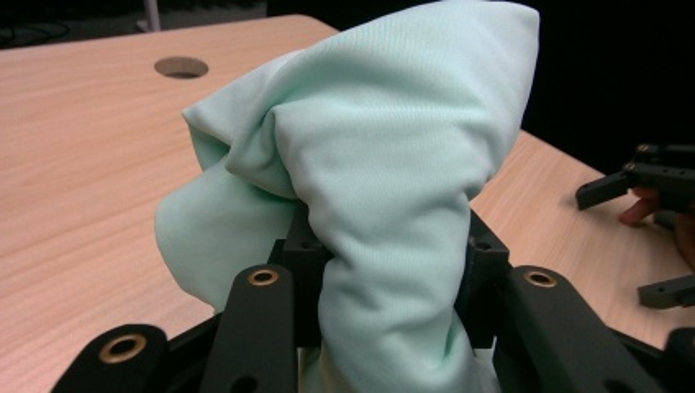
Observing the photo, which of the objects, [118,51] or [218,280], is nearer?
[218,280]

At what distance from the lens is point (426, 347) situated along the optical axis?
0.232ft

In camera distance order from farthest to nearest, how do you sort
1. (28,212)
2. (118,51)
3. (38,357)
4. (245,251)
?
(118,51) → (28,212) → (38,357) → (245,251)

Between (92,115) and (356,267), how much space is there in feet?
0.965

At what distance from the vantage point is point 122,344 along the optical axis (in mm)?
57

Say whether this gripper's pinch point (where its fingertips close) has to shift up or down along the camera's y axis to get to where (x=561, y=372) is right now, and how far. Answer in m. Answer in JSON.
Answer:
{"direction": "down", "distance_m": 0.018}

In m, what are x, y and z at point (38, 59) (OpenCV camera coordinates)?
(-0.272, -0.121, 0.311)

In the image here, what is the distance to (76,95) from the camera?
28.6cm

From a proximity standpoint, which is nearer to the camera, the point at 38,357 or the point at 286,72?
the point at 286,72

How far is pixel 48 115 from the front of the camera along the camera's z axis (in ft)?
0.862

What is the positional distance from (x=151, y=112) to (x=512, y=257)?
0.305 metres

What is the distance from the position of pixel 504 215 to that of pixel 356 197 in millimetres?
252

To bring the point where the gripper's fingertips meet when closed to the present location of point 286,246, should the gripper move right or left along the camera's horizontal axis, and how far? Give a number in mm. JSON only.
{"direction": "left", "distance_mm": 23}

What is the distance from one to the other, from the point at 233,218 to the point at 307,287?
45 mm

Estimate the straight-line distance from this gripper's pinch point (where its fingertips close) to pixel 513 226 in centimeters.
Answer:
20.9

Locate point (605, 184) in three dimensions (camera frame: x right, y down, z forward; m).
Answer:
(0.220, -0.011, 0.300)

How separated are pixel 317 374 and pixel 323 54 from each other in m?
0.072

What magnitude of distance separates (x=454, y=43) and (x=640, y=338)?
0.846 ft

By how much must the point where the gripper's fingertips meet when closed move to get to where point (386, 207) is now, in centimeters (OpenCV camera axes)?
(-0.2, -0.5, -4.3)

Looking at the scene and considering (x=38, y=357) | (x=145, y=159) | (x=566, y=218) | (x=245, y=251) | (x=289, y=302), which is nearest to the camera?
(x=289, y=302)

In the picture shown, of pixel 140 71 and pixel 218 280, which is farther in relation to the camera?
pixel 140 71

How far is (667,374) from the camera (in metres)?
0.058

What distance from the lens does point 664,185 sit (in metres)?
0.276

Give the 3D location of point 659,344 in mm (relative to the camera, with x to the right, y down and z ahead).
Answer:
(201, 96, 228)

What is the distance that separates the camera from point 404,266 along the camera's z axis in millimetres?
70

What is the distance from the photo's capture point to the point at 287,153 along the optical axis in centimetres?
8.1

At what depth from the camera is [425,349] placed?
0.071 metres
